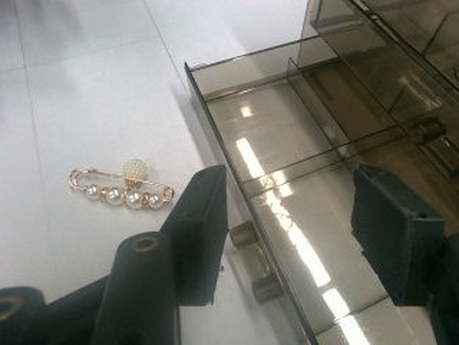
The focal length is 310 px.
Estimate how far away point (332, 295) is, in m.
0.144
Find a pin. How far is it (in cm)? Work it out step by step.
Pixel: (116, 196)
Opposite edges: (69, 184), (162, 184)
Size in pixels = 162 − 69 = 93 px
Real size ≈ 5.0 cm
Depth = focal length × real size / size in pixels = 310 × 5.0 / 93 = 16.7 cm
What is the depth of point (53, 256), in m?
0.145
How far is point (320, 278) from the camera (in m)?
0.148
